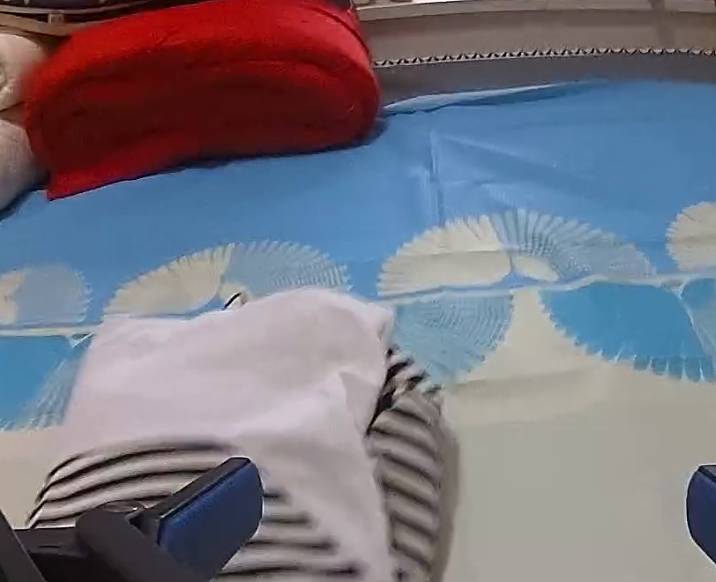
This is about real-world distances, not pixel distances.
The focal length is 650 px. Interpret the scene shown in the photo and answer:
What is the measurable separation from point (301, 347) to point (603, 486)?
0.215 meters

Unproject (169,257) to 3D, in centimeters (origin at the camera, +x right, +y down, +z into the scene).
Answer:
(-22.9, -4.0, 77.8)

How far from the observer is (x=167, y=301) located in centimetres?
68.8

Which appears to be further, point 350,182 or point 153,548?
point 350,182

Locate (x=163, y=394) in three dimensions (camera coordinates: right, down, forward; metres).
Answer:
(-0.125, 0.064, 0.404)

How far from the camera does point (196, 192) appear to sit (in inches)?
37.47

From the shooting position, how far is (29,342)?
25.95 inches

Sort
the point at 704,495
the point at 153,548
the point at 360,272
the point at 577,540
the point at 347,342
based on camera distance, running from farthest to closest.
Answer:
1. the point at 360,272
2. the point at 347,342
3. the point at 577,540
4. the point at 704,495
5. the point at 153,548

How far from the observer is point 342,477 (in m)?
0.348

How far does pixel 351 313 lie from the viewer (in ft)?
1.515

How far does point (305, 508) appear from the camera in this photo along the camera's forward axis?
34.0 cm

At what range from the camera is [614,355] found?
1.632 feet

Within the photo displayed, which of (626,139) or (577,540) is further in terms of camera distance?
(626,139)

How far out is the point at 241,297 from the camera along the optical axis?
672 millimetres

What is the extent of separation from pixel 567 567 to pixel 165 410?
25.7 centimetres

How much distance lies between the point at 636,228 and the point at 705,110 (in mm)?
464

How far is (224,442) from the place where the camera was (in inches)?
14.55

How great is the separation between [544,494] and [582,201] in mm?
447

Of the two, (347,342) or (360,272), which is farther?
(360,272)

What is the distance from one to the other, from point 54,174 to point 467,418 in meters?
0.885

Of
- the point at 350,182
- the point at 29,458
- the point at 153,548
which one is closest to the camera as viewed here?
the point at 153,548

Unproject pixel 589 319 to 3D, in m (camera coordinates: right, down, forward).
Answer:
(0.198, 0.024, 0.544)

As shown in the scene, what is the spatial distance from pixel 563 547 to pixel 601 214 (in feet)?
1.491
